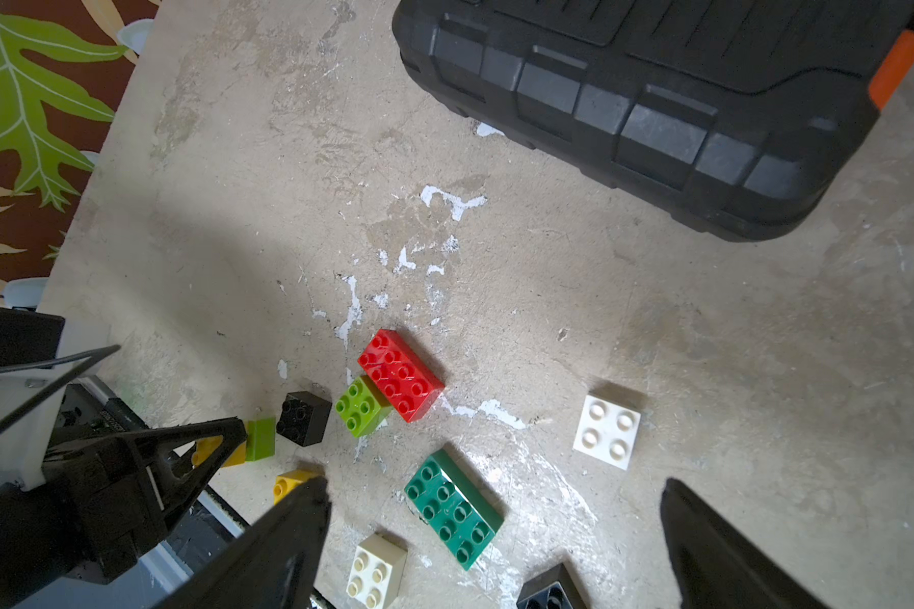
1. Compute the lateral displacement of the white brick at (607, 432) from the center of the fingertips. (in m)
Right by 0.070m
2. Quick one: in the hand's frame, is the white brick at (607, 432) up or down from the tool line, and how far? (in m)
Down by 0.067m
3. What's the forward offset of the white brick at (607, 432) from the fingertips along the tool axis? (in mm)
Approx. 89mm
